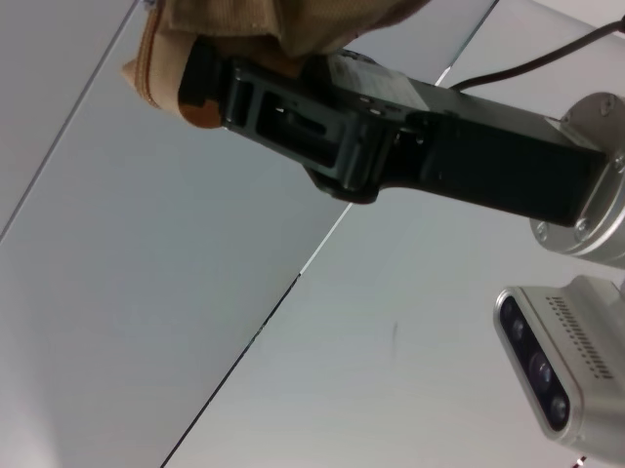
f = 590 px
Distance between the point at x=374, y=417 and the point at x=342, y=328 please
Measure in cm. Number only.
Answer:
10.6
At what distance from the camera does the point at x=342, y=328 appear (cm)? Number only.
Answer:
70.4
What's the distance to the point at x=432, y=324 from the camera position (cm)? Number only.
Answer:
65.4
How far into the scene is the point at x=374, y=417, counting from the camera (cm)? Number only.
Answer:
68.3
